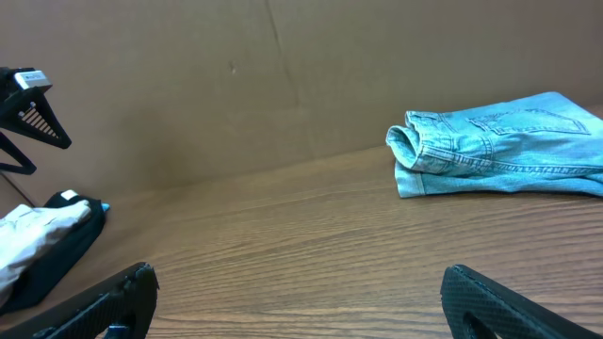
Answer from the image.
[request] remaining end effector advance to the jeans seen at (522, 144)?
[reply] 29.2 centimetres
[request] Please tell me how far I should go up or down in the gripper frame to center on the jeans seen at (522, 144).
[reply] Down 6.1 centimetres
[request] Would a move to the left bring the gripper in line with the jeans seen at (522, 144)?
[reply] No
